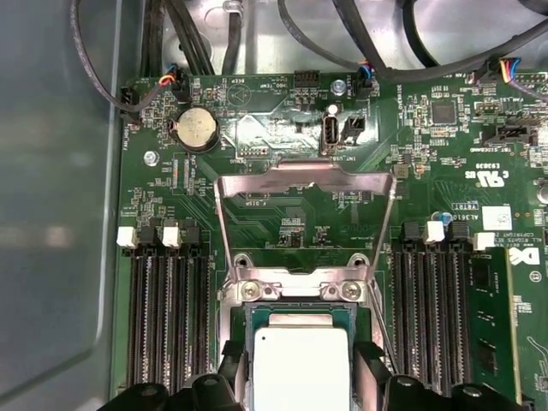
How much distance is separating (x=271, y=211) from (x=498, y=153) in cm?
11.5

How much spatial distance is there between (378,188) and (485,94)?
7.3 centimetres

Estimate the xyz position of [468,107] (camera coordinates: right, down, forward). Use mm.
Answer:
(98, -51, 167)

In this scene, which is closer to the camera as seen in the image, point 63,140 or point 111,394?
point 63,140

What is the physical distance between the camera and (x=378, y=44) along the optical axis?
0.187m

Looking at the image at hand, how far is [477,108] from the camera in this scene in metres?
0.167

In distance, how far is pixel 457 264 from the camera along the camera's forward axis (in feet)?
0.503

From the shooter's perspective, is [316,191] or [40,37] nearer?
[40,37]

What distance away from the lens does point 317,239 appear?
163 mm

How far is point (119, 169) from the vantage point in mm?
172

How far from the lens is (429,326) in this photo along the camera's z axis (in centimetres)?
15.4

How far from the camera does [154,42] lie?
19.3 cm

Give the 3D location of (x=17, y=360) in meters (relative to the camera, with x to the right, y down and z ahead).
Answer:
(-0.083, 0.049, 0.109)

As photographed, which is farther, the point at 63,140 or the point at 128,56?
the point at 128,56

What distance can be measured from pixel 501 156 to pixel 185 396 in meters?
0.172

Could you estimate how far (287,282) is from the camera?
15.5cm

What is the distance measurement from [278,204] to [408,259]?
6.6 cm

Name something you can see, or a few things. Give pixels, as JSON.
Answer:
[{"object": "cpu cover", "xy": [304, 176]}]
